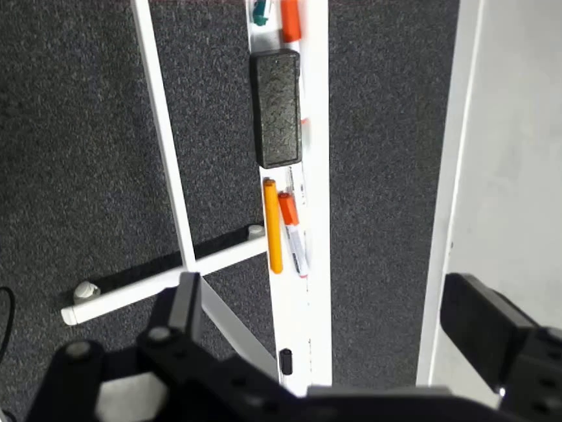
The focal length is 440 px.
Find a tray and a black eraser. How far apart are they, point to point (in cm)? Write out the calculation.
Tray: at (292, 304), depth: about 67.4 cm
Black eraser: at (280, 107), depth: about 48.9 cm
Gap across the image: about 25.2 cm
Depth gap = 67.4 - 48.9 = 18.5 cm
Straight-line distance = sqrt(gap across the image^2 + depth gap^2) = sqrt(25.2^2 + 18.5^2) = 31.3 cm
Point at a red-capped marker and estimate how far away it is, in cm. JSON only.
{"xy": [294, 236], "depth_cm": 60.7}
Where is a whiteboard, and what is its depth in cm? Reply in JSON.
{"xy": [550, 163], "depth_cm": 30.7}
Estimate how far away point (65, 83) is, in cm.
112.7
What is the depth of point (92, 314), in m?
1.301
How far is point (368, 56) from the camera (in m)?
1.532
